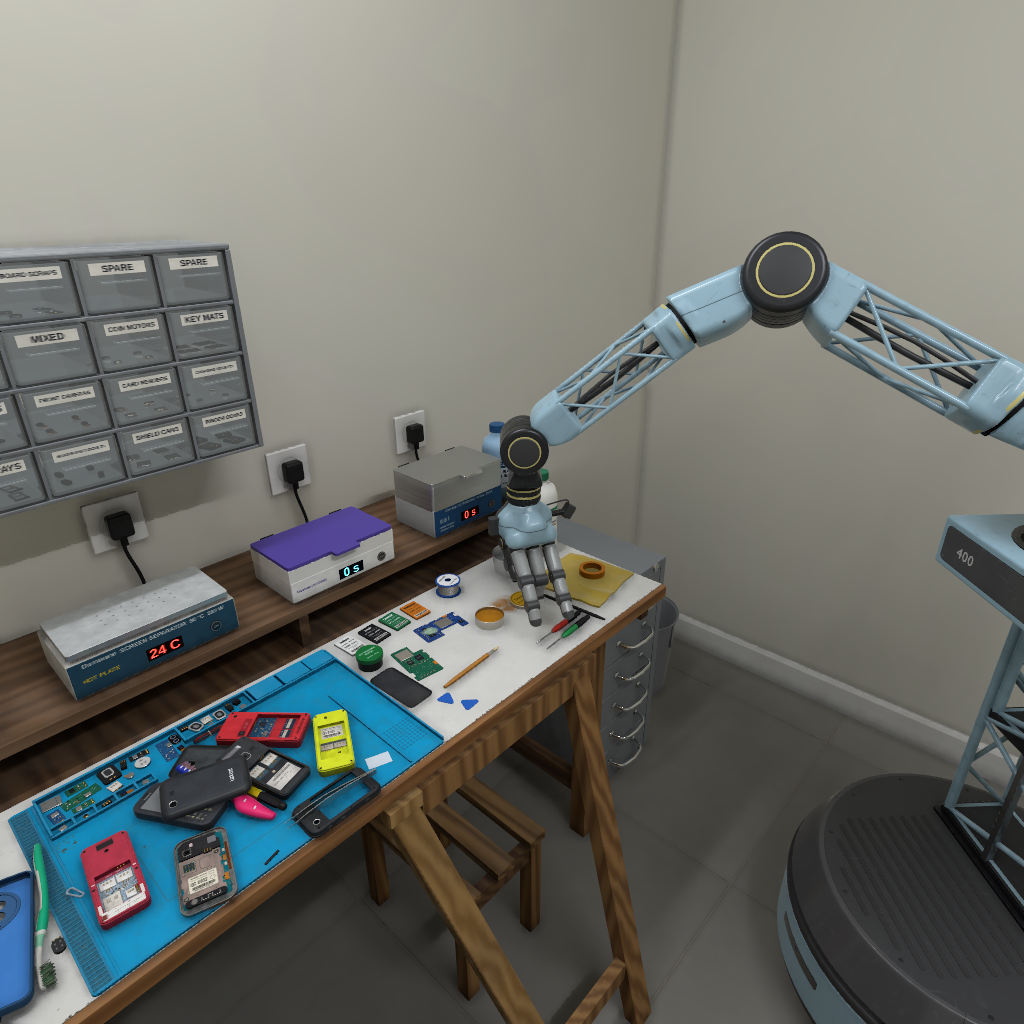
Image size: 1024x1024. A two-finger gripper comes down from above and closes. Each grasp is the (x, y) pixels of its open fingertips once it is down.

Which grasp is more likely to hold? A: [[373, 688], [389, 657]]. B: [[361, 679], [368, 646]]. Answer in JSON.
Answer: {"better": "B", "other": "slips"}

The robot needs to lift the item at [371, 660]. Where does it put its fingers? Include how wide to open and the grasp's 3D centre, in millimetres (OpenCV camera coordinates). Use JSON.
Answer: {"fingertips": [[350, 665], [389, 659]], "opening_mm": 62, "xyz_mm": [-230, 243, 1085]}

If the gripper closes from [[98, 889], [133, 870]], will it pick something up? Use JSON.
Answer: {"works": false, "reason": "too_narrow"}

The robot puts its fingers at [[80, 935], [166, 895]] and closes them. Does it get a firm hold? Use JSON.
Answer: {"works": false, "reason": "off_balance"}

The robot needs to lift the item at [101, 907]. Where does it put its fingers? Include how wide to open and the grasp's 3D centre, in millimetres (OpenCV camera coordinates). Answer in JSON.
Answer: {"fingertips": [[77, 900], [151, 860]], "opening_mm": 74, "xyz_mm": [-439, 408, 744]}

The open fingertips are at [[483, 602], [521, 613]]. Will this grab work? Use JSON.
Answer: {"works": false, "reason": "misses"}

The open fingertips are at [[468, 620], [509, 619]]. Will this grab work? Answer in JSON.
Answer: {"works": true}

